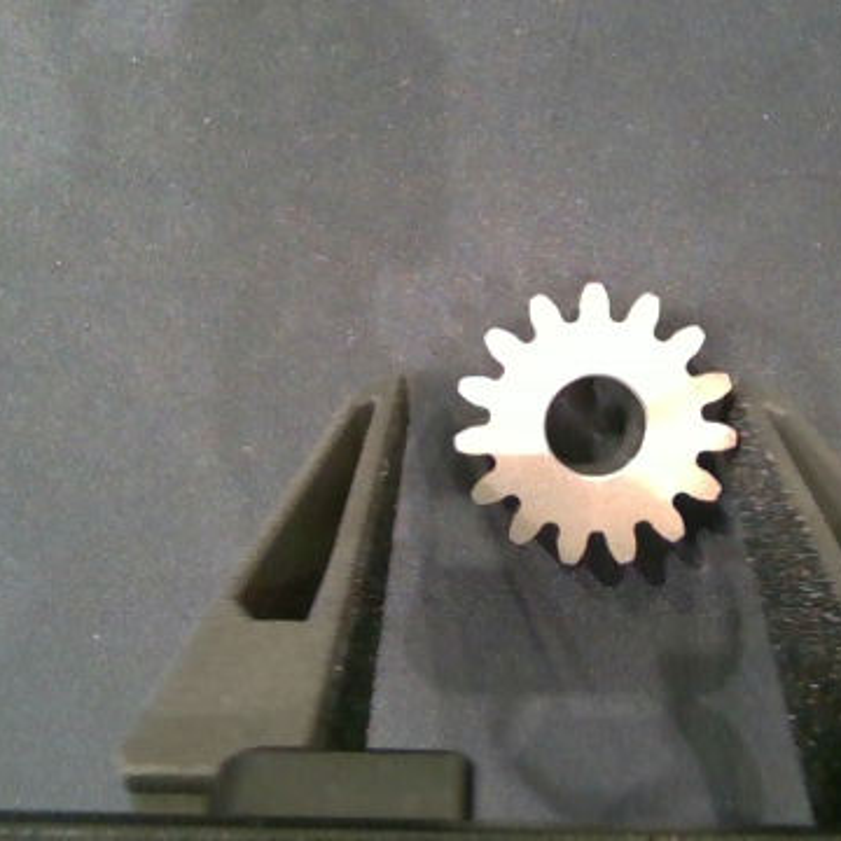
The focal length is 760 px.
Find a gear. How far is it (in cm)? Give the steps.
Pixel: (596, 349)
Edge pixels: (587, 286), (598, 531)
Span in the image = √((598 - 587)² + (531 - 286)²) = 245 px
Real span ≈ 3.6 cm
Distance from the camera = focal length · real span / span in the image = 760 · 3.6 / 245 = 11.2 cm
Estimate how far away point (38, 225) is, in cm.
13.7
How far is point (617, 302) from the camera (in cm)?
13.7
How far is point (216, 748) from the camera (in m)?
0.064
